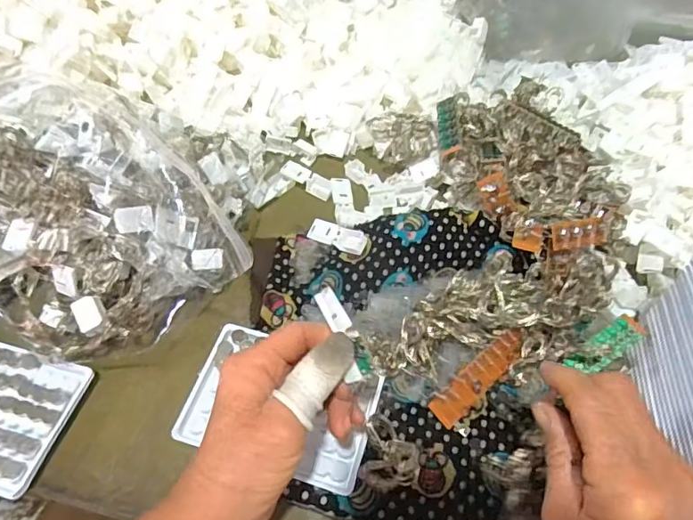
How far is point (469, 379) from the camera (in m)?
0.373
